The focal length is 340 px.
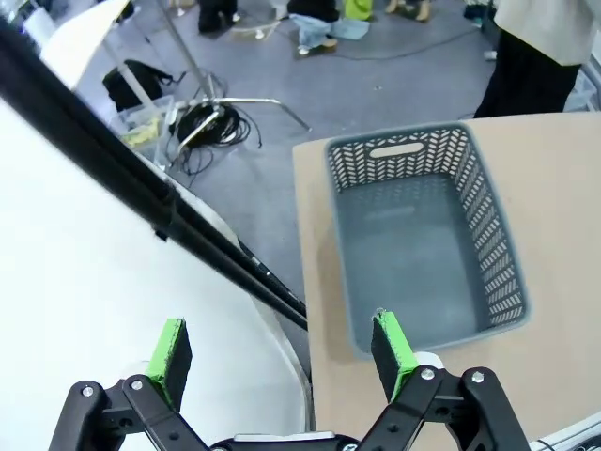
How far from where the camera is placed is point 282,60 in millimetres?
2047

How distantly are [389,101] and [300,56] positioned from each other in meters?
0.696

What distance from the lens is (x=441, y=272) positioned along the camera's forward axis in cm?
49.1

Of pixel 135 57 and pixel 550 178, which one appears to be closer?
pixel 550 178

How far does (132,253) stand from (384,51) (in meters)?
1.936

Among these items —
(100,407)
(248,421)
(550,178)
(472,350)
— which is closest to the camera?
(100,407)

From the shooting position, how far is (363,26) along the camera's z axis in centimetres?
201.1

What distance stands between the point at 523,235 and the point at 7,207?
78.4cm

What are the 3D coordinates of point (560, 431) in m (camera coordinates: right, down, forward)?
(0.401, 0.313, 0.343)

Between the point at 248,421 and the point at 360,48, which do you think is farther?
the point at 360,48

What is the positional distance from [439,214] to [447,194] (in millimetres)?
42

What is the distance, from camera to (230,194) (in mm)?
1689

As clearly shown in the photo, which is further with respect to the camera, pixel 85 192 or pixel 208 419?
pixel 85 192

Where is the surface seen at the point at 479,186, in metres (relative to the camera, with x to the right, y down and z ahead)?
(0.256, -0.060, 0.440)

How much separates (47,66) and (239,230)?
1.423 meters

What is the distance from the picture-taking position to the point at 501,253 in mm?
396

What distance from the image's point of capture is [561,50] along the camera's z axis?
1.715 feet

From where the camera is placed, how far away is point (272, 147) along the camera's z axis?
175.3 cm

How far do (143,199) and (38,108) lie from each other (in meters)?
0.137

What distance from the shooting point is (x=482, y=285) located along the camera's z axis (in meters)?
0.468

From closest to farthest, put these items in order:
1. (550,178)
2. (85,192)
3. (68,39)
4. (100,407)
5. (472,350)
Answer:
1. (100,407)
2. (472,350)
3. (550,178)
4. (85,192)
5. (68,39)

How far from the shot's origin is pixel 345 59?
1938 mm

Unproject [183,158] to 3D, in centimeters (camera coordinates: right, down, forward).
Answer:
(-67.2, -40.5, 187.5)
